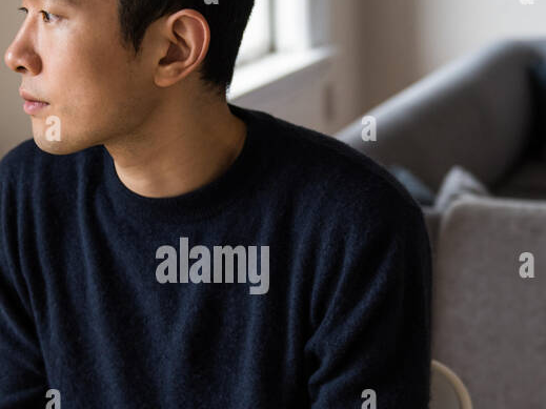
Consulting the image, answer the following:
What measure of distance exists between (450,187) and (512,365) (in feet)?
1.34

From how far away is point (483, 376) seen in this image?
2181mm

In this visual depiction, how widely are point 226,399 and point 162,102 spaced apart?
0.30m

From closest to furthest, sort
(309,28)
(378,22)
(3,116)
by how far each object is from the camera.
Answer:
(3,116) < (309,28) < (378,22)

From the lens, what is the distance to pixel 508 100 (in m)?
3.96

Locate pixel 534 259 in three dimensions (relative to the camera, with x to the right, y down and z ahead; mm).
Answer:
(493, 105, 2128)

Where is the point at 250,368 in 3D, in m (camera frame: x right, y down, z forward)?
(-0.02, 0.16, 1.09)

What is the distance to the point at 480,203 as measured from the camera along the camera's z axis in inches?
85.6

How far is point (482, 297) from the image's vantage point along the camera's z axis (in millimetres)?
2161

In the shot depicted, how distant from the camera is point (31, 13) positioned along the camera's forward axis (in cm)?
106

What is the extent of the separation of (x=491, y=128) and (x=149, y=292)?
2.74 meters

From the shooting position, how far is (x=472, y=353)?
219 centimetres

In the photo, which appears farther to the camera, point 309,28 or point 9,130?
point 309,28

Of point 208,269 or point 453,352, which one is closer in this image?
point 208,269

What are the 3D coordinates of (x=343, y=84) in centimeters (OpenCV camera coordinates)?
(30, -50, 481)

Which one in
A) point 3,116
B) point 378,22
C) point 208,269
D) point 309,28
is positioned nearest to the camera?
point 208,269

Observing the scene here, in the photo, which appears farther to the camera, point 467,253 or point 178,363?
point 467,253

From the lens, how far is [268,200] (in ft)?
3.59

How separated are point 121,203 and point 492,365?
123cm

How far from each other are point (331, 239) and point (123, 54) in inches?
10.2

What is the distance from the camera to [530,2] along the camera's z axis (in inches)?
191

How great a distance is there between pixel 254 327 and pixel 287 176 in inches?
6.0

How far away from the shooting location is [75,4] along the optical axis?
102cm
